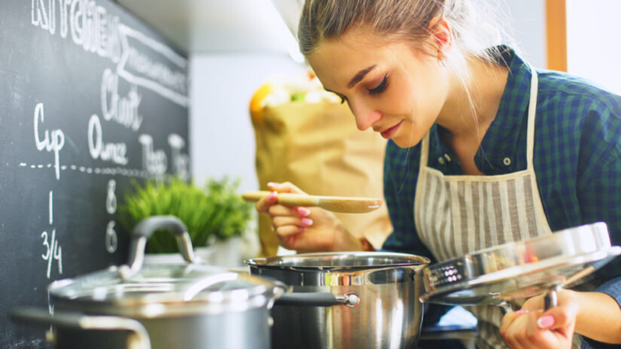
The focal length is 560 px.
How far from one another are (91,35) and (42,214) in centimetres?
45

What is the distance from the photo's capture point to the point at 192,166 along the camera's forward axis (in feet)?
6.84

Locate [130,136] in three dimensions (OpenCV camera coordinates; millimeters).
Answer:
(-473, -100, 1470)

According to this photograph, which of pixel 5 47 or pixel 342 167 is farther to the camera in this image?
pixel 342 167

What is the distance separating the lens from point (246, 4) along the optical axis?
4.65ft

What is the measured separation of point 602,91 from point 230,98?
5.02 ft

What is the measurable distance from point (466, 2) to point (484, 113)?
18 cm

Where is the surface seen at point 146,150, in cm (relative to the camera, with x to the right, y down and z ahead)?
(-46, -7, 158)

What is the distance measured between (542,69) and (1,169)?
88 centimetres

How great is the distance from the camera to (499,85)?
919mm

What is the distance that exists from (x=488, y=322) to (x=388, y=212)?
36 centimetres

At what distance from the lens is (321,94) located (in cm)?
142

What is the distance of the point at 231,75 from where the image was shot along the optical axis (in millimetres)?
2109

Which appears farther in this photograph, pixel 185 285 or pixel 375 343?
pixel 375 343

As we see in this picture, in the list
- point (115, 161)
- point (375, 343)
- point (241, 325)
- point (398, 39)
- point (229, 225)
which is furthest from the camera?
point (229, 225)

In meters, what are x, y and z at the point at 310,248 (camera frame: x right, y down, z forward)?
(0.00, 0.14, 1.05)

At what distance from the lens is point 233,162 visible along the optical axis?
6.99 feet

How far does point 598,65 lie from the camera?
1.21 meters

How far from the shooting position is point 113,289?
513 mm

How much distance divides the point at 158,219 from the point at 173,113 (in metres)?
1.31

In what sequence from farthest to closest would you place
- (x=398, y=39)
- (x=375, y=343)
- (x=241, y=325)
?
(x=398, y=39) > (x=375, y=343) > (x=241, y=325)

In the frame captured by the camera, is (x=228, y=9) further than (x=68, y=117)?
Yes

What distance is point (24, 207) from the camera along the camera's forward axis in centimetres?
92
